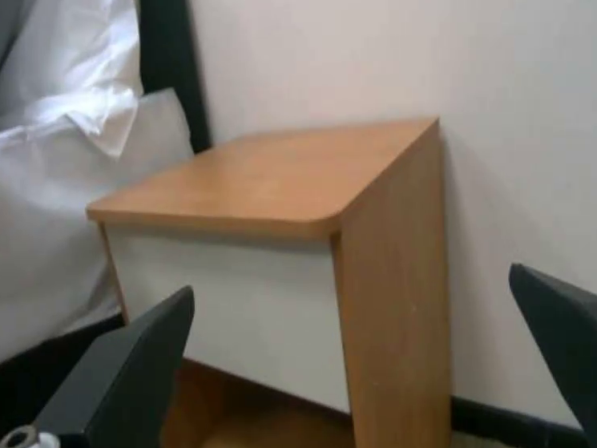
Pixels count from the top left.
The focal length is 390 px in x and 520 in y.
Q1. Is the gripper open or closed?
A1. The gripper is open, with its two dark fingers held well apart.

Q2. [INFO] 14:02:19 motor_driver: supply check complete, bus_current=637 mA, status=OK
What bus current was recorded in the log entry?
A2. The recorded bus current was 637 mA.

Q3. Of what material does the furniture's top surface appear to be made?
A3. The top surface appears to be made of wood or a wood-effect laminate.

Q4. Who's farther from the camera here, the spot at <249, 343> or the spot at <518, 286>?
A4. spot at <249, 343>

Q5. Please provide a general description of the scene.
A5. A piece of furniture with a brown top, a brown side panel and a white front stands against a pale wall. To the left is something covered in shiny, whitish sheeting, with a dark vertical area behind it. Two dark gripper fingers enter the view from the left and right edges.

